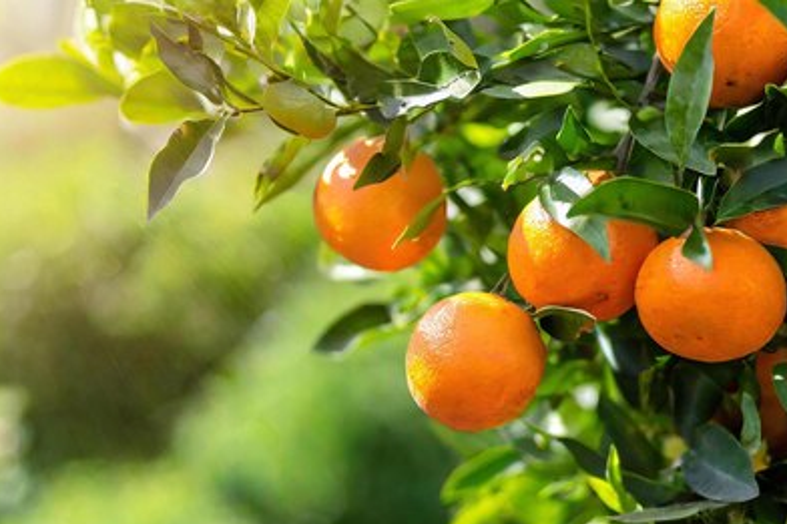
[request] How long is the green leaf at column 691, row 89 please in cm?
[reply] Estimated 7.2 centimetres.
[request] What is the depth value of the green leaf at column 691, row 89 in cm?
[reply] It's about 97.0 centimetres away.
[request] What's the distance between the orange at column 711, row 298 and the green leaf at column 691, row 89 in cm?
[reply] Somewhere around 9.6 centimetres.
